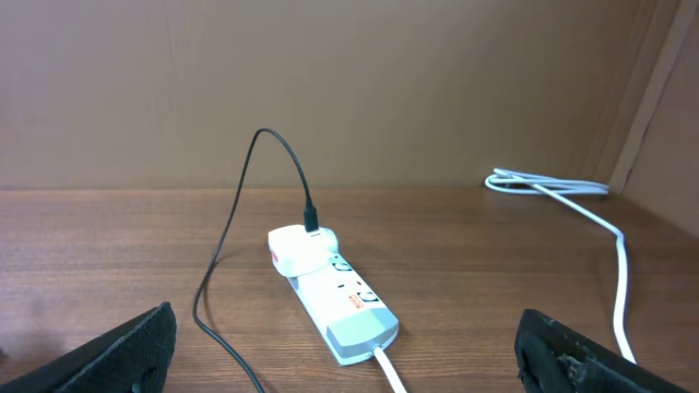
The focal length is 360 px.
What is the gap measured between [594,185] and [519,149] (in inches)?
6.57

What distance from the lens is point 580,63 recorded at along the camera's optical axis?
59.4 centimetres

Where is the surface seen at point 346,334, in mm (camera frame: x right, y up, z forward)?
(1, -120, 304)

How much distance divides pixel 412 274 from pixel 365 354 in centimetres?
14.1

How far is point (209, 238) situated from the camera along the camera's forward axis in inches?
19.05

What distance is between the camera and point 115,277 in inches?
15.88

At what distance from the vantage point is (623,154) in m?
0.666

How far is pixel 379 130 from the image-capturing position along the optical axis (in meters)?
0.621

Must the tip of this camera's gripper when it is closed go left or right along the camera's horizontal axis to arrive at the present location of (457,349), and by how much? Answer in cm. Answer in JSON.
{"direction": "right", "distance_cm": 10.2}

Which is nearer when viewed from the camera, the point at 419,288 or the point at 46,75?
the point at 419,288

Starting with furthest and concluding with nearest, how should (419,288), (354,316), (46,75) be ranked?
(46,75) > (419,288) > (354,316)

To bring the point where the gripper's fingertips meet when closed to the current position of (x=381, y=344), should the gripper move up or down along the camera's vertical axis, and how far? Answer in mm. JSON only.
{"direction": "down", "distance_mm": 96}

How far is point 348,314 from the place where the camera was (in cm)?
32.4

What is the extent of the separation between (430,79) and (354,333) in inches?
17.45

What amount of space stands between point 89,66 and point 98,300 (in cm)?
38.5

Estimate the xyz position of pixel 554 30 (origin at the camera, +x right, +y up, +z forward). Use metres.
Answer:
(0.337, 0.267, 0.567)

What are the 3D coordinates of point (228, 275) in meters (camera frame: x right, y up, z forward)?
(-0.137, -0.094, 0.412)

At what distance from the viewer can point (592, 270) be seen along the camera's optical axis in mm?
440

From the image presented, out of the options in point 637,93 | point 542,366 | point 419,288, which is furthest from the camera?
point 637,93

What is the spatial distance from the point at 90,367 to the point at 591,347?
0.096 m

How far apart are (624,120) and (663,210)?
0.173 meters

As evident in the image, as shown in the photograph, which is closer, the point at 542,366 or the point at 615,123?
the point at 542,366

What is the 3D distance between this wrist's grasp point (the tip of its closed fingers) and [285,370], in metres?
0.238

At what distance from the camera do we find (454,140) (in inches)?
25.13

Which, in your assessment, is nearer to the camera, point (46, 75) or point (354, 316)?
point (354, 316)

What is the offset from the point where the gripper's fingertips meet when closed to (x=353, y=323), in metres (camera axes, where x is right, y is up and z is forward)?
(0.007, -0.080, 0.220)

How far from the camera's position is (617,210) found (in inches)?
23.64
